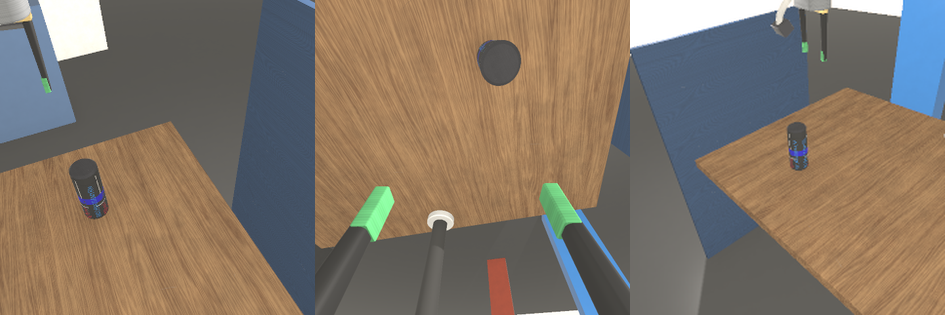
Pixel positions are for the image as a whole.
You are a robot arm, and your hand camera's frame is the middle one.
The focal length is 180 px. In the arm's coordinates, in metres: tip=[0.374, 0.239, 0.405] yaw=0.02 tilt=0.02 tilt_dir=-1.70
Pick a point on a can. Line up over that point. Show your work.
Can: at (498, 61)
Where the gripper would land: (468, 77)
Offset right in the picture ≈ 0.040 m
Offset up in the picture ≈ 0.039 m
Picture right, in the arm's axes = (cos(yaw), sin(yaw)) = (cos(0.02), sin(0.02)) = (1.000, 0.020)
Picture up, in the arm's axes = (-sin(yaw), cos(yaw)) = (-0.020, 1.000)
Move = offset right · picture right + offset up · picture up = 0.040 · (1.000, 0.020) + 0.039 · (-0.020, 1.000) = (0.039, 0.040) m
Goal = tip + move = (0.374, 0.239) + (0.039, 0.040) = (0.413, 0.279) m
Length of the move = √(0.039² + 0.040²) = 0.056 m
Lined up before moving (within 0.02 m)? 0.056 ≥ 0.02, so no
